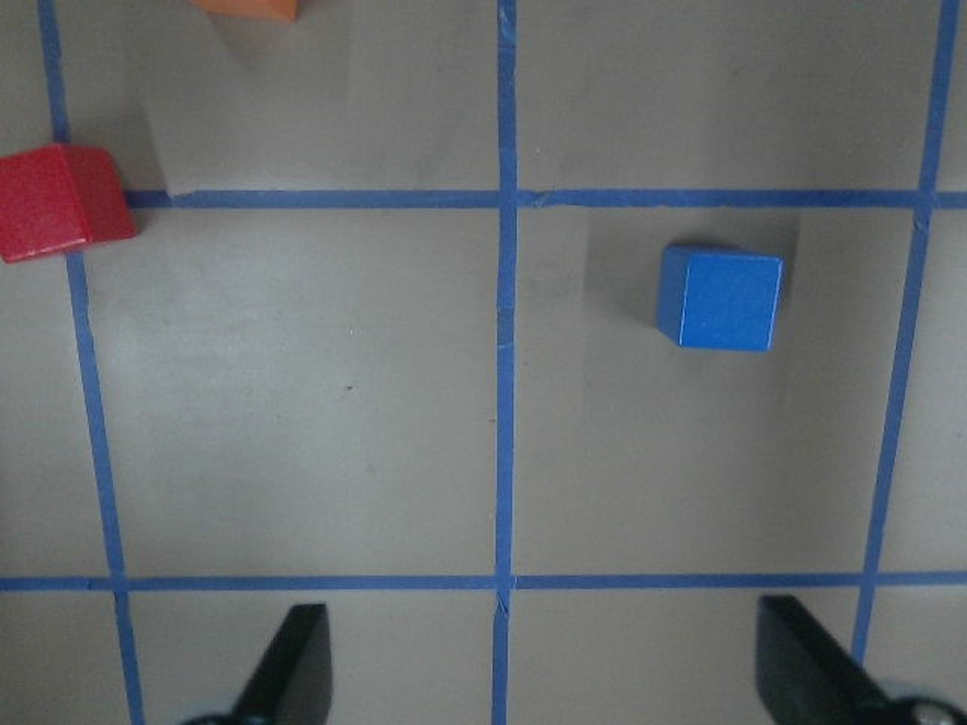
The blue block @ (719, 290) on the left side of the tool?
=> no
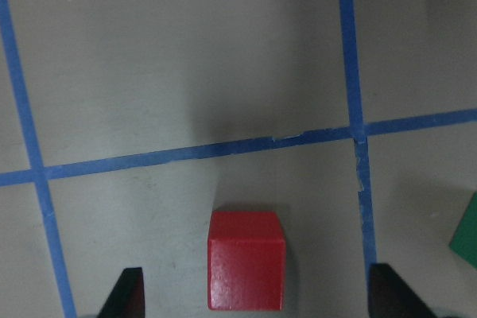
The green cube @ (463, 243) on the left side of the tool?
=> no
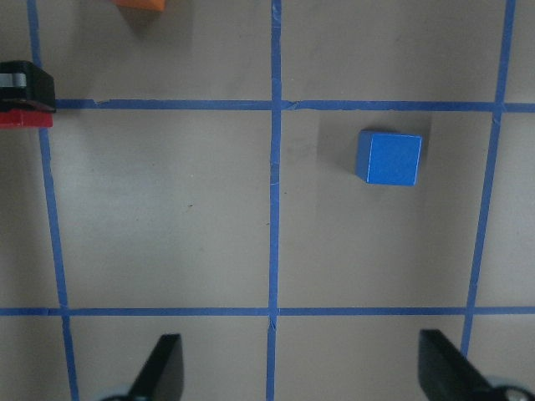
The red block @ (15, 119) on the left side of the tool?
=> yes
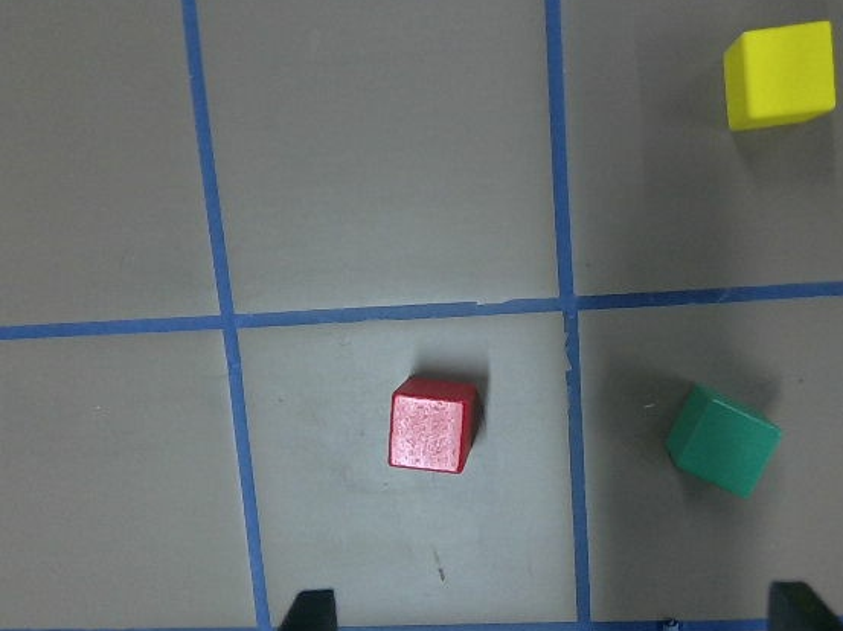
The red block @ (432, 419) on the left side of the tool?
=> yes
